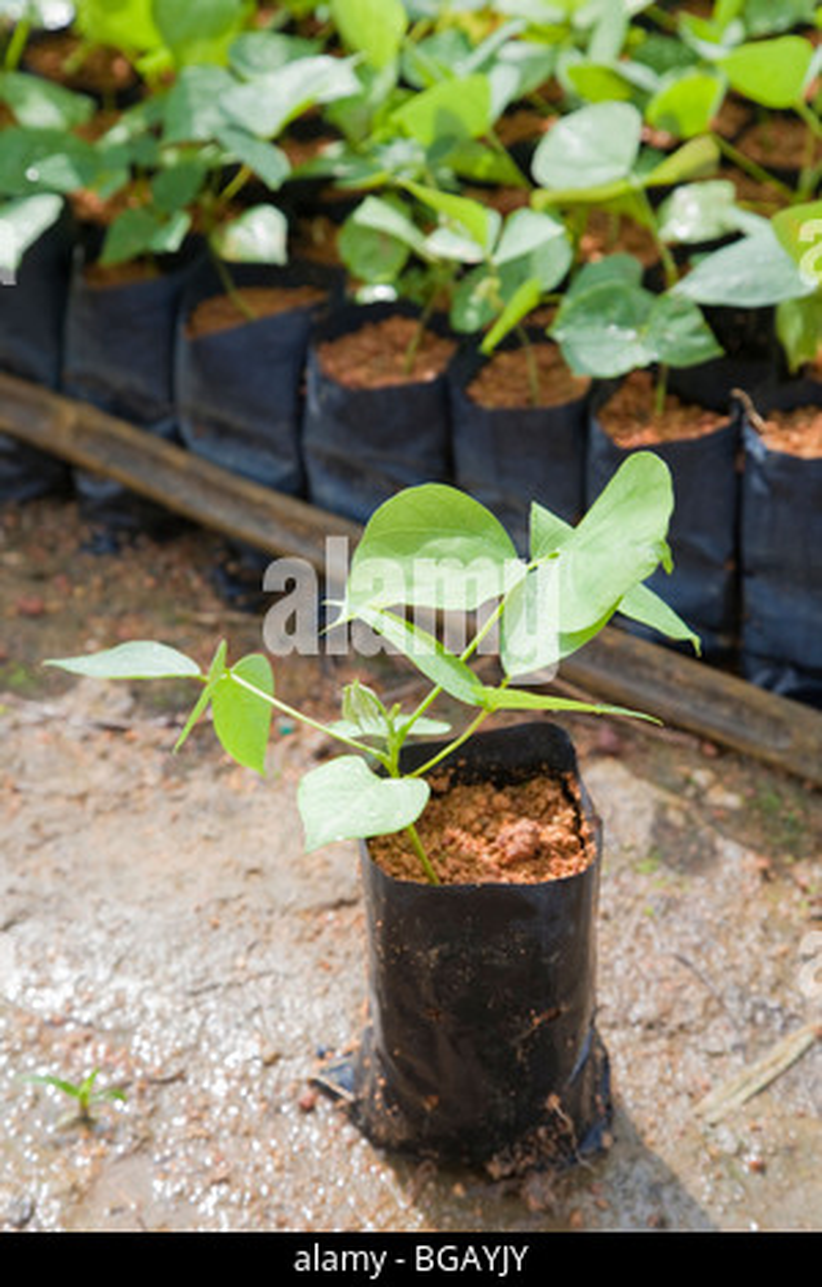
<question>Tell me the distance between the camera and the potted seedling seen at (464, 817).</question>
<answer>89.7 centimetres</answer>
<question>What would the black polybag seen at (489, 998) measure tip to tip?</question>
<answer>16.9 centimetres</answer>
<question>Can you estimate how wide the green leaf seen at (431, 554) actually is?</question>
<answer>5.6 centimetres</answer>
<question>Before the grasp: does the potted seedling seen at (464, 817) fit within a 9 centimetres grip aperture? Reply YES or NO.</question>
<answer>NO</answer>
